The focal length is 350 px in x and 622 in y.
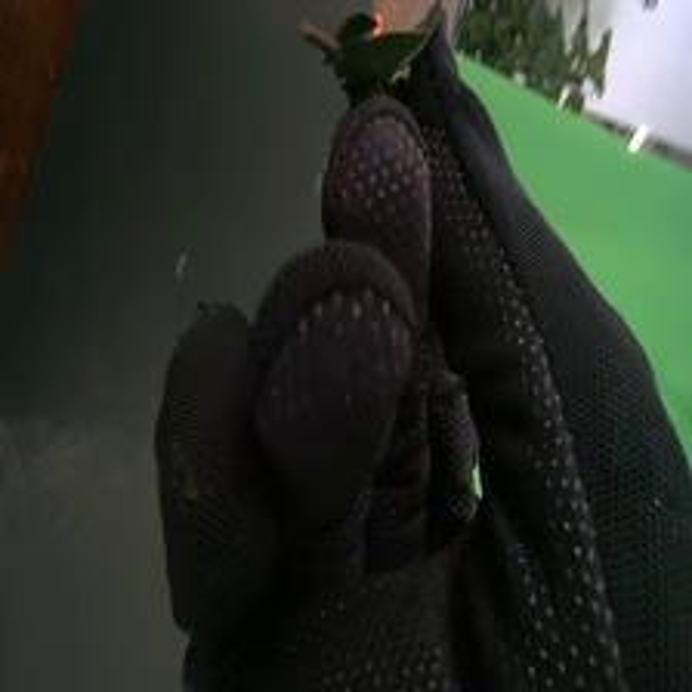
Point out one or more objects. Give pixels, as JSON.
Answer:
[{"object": "green leafy sprig", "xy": [375, 60]}]

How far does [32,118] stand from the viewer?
8.7 cm

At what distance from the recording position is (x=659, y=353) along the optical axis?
98.4 centimetres

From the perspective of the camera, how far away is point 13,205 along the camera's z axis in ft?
0.29
